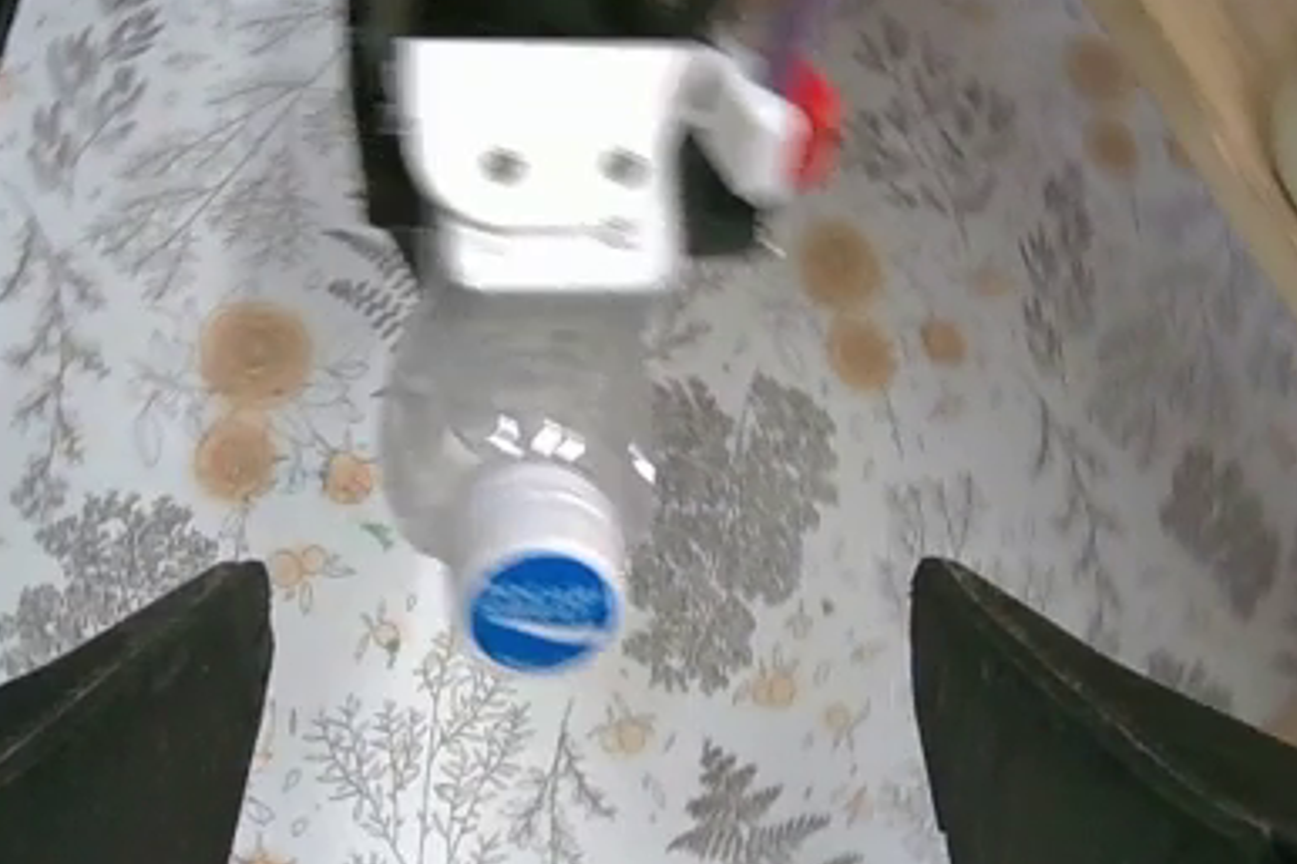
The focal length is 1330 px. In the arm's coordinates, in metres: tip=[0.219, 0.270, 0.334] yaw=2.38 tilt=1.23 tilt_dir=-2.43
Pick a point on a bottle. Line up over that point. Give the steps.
Bottle: at (519, 475)
Spot straight below the gripper: (354, 798)
Gap right in the picture ≈ 0.005 m
Gap up in the picture ≈ 0.037 m
Picture right, in the arm's axes = (cos(yaw), sin(yaw)) = (cos(2.38), sin(2.38)) = (-0.724, 0.690)
Picture up, in the arm's axes = (-sin(yaw), cos(yaw)) = (-0.690, -0.724)
Move = gap right * picture right + gap up * picture up = 0.005 * (-0.724, 0.690) + 0.037 * (-0.690, -0.724) = (-0.029, -0.023) m
New position = tip + move = (0.219, 0.270) + (-0.029, -0.023) = (0.190, 0.247) m
Length of the move = sqrt((-0.029)^2 + (-0.023)^2) = 0.037 m
Lined up before the move (within 0.02 m)? 0.037 >= 0.02, so no
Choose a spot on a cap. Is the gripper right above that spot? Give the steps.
Cap: at (542, 553)
Spot straight below the gripper: (354, 798)
Gap right in the picture ≈ 0.008 m
Gap up in the picture ≈ 0.020 m
Picture right, in the arm's axes = (cos(yaw), sin(yaw)) = (cos(2.38), sin(2.38)) = (-0.724, 0.690)
Picture up, in the arm's axes = (-sin(yaw), cos(yaw)) = (-0.690, -0.724)
Move = gap right * picture right + gap up * picture up = 0.008 * (-0.724, 0.690) + 0.020 * (-0.690, -0.724) = (-0.020, -0.009) m
New position = tip + move = (0.219, 0.270) + (-0.020, -0.009) = (0.199, 0.261) m
Length of the move = sqrt((-0.020)^2 + (-0.009)^2) = 0.022 m
Lined up (within 0.02 m)? 0.022 >= 0.02, so no
